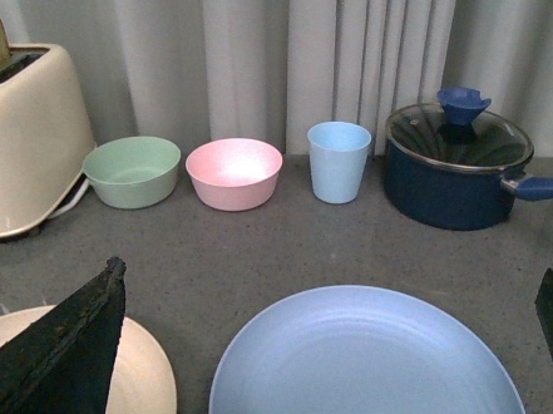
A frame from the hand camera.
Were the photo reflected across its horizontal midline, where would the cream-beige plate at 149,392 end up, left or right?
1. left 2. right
1.
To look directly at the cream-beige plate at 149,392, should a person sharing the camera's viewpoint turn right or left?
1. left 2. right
1.
